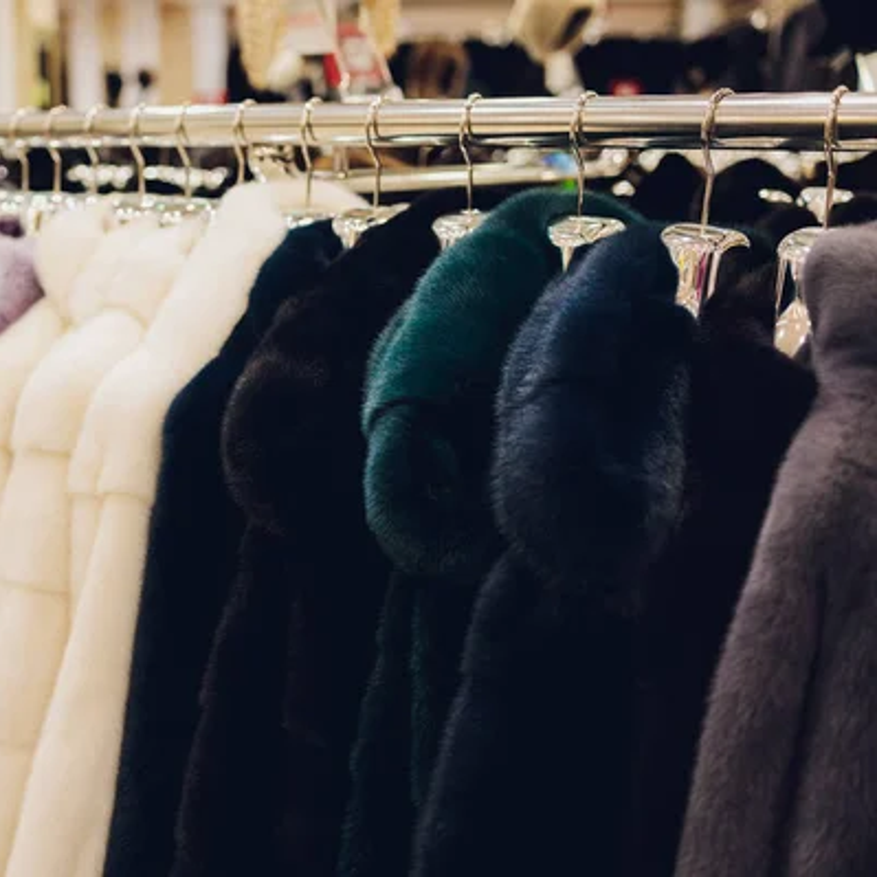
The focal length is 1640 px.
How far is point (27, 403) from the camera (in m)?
1.629
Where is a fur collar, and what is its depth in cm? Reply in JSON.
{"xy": [453, 379], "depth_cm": 127.1}
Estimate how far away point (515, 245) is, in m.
1.337
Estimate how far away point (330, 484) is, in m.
1.378
